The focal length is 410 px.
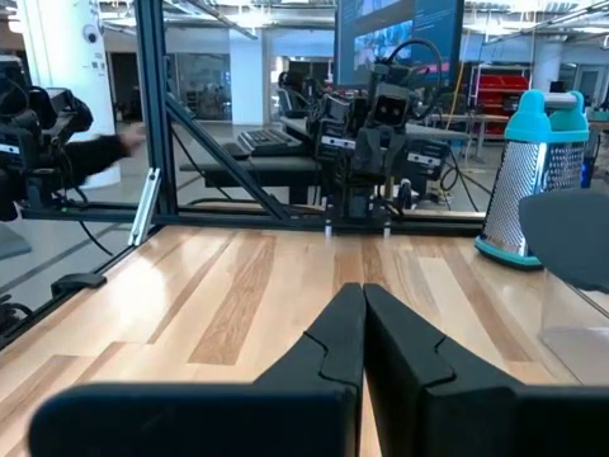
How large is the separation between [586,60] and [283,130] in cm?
449.3

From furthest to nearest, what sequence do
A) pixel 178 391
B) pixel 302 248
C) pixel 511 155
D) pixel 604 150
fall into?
1. pixel 604 150
2. pixel 302 248
3. pixel 511 155
4. pixel 178 391

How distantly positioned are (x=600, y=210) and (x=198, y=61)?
4854 mm

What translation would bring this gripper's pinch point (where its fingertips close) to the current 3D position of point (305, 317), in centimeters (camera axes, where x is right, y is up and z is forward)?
(-1.5, -8.5, 37.1)

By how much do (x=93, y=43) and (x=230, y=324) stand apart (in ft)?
13.26

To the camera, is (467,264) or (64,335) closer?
(64,335)

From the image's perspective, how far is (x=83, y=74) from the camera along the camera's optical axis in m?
3.69

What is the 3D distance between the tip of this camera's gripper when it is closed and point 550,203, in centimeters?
37.5

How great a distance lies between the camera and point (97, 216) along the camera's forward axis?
0.81m

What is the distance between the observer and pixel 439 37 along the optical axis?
3.045 feet

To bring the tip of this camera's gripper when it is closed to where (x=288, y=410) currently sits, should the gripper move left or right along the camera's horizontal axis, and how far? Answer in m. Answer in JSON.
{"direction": "left", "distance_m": 0.017}

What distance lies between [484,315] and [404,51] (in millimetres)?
797

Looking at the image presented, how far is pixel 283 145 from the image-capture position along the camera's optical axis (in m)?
1.16

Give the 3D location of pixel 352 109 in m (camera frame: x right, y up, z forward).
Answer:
(0.073, 0.180, 0.626)

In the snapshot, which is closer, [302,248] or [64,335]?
[64,335]

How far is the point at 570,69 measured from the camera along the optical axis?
14.309 feet

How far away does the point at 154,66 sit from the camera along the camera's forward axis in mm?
704

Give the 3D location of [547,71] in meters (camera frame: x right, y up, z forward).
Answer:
(2.669, 1.722, 4.398)

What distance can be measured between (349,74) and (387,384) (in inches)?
56.74

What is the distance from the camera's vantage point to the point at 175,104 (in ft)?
2.39

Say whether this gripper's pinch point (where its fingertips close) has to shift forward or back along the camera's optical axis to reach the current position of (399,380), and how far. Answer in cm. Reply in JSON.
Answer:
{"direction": "back", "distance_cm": 4.0}

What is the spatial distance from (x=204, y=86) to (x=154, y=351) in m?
4.72

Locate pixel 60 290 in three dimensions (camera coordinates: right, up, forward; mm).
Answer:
(-313, -79, 543)

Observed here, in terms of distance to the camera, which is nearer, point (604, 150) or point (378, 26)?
point (378, 26)

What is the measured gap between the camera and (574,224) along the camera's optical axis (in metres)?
0.39

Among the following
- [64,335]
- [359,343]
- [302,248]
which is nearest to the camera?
[359,343]

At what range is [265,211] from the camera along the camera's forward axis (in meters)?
0.82
